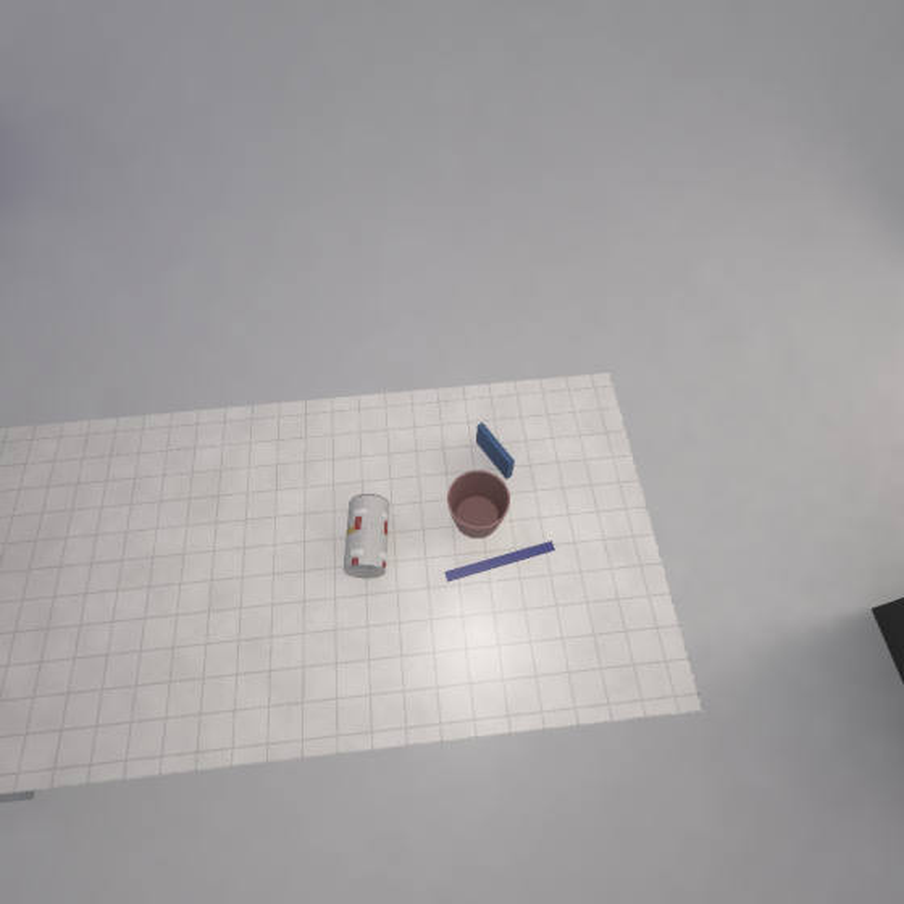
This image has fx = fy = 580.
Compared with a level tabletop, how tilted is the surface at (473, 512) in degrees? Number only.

0

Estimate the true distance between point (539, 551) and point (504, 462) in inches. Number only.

6.2

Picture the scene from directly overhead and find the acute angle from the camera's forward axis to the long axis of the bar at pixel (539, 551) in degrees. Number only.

74

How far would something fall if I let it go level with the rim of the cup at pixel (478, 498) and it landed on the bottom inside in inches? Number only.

3.0

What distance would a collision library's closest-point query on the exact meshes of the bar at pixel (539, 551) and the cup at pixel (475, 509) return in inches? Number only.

1.4

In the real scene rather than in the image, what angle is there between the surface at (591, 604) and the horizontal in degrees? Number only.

0

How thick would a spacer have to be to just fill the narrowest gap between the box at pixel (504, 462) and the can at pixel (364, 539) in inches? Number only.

7.6

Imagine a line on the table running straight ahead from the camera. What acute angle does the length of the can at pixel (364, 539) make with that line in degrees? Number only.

1

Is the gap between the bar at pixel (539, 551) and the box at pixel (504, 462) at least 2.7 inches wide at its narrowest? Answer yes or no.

yes

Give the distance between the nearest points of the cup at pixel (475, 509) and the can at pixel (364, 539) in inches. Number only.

3.9

